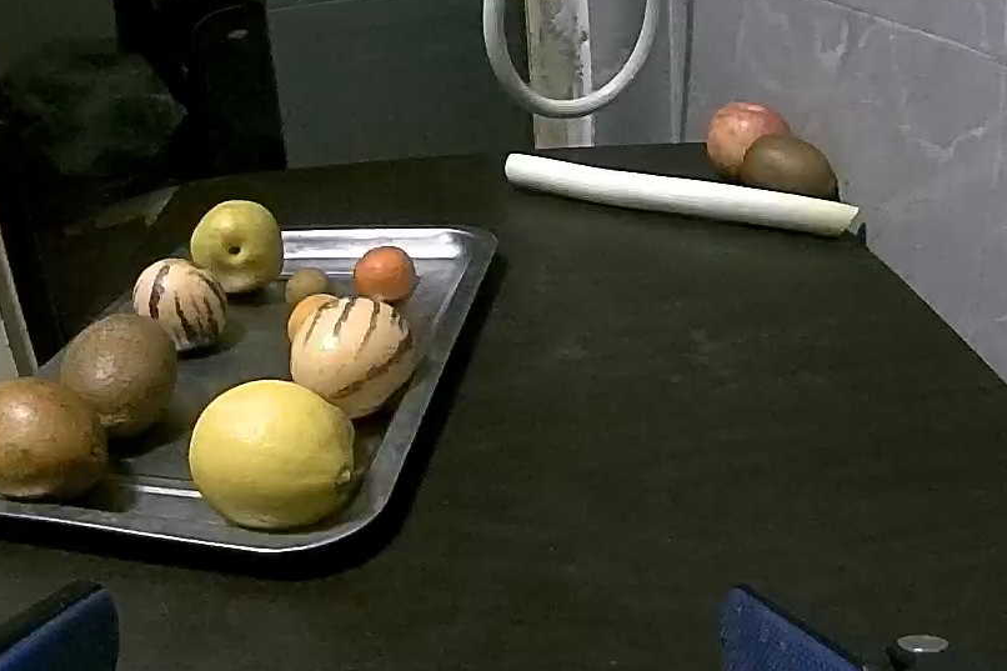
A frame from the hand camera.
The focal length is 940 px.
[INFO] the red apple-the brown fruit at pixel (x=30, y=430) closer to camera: The brown fruit
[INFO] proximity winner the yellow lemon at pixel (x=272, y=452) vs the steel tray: The yellow lemon
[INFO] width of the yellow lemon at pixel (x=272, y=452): 6cm
